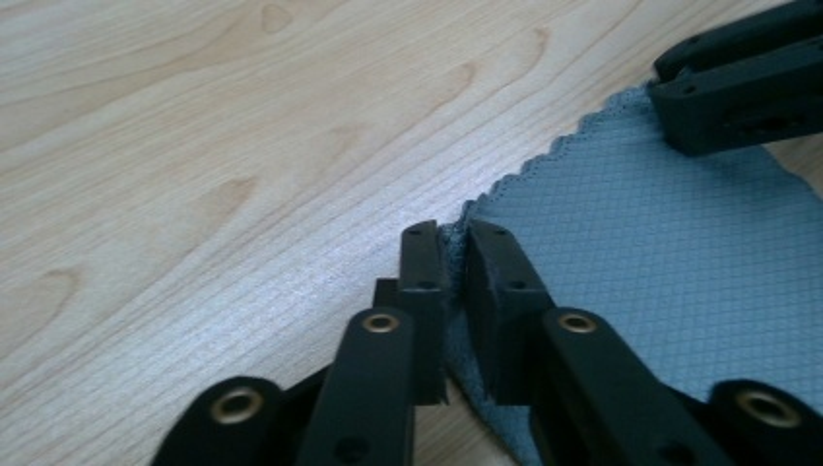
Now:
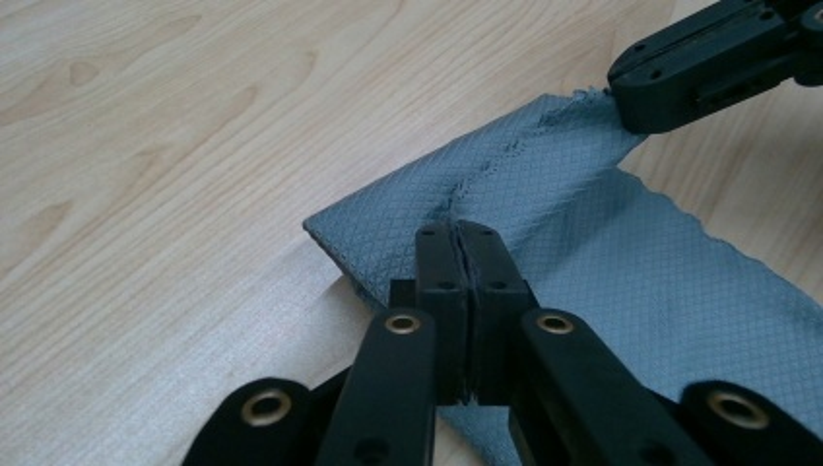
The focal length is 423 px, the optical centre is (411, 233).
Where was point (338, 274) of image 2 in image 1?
hidden
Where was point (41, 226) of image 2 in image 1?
[221, 204]
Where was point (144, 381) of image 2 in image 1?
hidden
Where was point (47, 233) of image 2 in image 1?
[227, 215]
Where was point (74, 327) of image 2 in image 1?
[252, 346]
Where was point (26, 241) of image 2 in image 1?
[204, 221]
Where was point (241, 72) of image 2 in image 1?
[456, 44]
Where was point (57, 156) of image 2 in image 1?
[242, 117]
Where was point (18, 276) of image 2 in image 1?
[194, 265]
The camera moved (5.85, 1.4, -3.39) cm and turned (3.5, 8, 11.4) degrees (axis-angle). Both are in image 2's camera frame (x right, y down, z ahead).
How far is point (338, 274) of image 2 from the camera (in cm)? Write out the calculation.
Match in image 1: hidden, so can't triangulate
Depth ≈ 14.5 cm
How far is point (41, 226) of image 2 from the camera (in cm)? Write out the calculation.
Match in image 1: (221, 204)
Lens distortion: small
With the camera's turn undone = (221, 204) rotated by (-3.5, -8, -11.4) degrees = (145, 276)
Shift in x = 145 − 41 = 104 px
Pixels from centre = 145 − 411 = -266 px
Depth = (focal length × move right − pixels from centre × move ahead) ÷ shift = (423 × 5.85 − (-266) × (-3.39)) ÷ 104 = (2474.55 − 901.74) ÷ 104 = 1572.81 ÷ 104 = 15.1 cm
